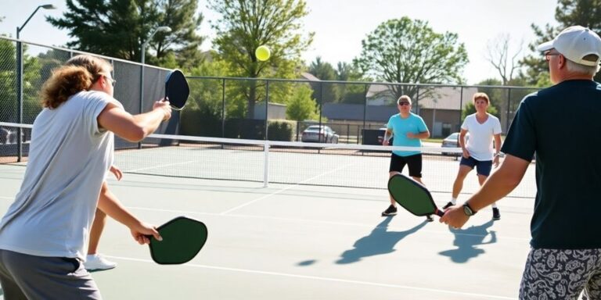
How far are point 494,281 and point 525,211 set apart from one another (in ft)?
15.7

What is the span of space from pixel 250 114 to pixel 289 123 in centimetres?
214

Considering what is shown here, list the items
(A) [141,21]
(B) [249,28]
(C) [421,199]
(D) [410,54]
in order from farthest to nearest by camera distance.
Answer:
(D) [410,54] > (A) [141,21] > (B) [249,28] > (C) [421,199]

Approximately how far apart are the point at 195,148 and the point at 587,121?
22.1 metres

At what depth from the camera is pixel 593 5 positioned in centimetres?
4006

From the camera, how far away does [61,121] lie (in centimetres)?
232

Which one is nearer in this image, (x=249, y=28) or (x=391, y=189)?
(x=391, y=189)

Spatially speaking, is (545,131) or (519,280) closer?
(545,131)

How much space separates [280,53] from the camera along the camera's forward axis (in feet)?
107

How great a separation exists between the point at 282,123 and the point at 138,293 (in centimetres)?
2176

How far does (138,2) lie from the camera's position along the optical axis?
41500 mm

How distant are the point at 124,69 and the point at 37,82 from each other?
163 inches

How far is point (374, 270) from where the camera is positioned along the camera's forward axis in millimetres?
5520

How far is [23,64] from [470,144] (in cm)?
1163

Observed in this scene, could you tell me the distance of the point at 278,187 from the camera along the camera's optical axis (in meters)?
11.6

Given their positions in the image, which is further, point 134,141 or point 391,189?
point 391,189

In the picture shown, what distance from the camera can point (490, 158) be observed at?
831 cm

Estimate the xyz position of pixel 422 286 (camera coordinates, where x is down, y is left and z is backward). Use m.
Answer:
(1.15, -1.02, -5.04)

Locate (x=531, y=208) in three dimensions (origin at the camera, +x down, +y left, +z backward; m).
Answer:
(0.98, -3.89, -10.07)

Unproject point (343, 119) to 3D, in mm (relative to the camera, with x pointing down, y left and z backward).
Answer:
(-2568, -3635, -51062)

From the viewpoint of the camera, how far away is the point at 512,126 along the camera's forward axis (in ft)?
8.42

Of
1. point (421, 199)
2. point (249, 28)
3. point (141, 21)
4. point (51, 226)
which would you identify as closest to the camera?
point (51, 226)

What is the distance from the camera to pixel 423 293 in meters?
4.83
